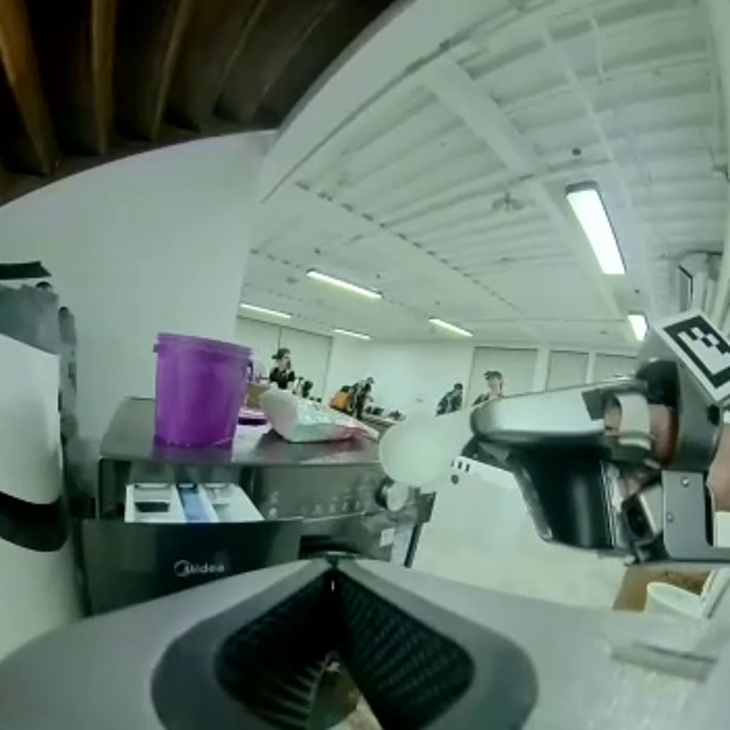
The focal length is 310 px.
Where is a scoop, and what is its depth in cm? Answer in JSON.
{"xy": [422, 453], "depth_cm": 18.7}
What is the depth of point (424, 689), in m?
0.062
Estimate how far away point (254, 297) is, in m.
5.170
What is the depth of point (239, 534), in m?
0.279
